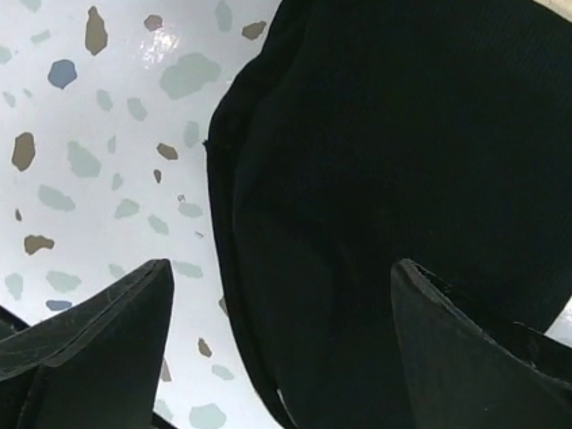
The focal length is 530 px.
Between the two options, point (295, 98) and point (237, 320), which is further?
point (237, 320)

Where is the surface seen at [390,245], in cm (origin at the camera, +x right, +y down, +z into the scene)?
(4.0, 1.2, 20.8)

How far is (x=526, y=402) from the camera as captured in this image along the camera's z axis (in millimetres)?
68

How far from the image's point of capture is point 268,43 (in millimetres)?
201

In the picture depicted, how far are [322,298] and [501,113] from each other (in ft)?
0.33

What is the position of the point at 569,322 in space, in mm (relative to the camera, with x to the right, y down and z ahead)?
(110, 42, 205)

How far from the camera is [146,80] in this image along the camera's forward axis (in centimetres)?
22.6

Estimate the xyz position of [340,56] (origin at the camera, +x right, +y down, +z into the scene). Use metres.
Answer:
(0.020, -0.058, 0.193)

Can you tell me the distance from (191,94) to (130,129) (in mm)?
34

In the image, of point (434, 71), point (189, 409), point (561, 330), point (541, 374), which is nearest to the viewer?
point (541, 374)

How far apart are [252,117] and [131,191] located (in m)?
0.07

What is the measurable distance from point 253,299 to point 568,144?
0.14 m

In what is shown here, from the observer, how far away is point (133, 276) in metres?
0.13

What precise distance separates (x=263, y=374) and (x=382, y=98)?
13.3 centimetres

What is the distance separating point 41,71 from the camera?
239 millimetres

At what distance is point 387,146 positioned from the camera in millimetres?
197

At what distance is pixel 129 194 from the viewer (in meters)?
0.24

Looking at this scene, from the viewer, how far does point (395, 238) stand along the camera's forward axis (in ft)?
0.68

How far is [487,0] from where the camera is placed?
0.18 metres

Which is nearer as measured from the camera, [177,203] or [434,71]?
[434,71]

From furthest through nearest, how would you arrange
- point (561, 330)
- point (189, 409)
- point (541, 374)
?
point (189, 409) → point (561, 330) → point (541, 374)

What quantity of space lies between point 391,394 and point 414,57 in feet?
0.45

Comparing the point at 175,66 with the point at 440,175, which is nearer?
the point at 440,175
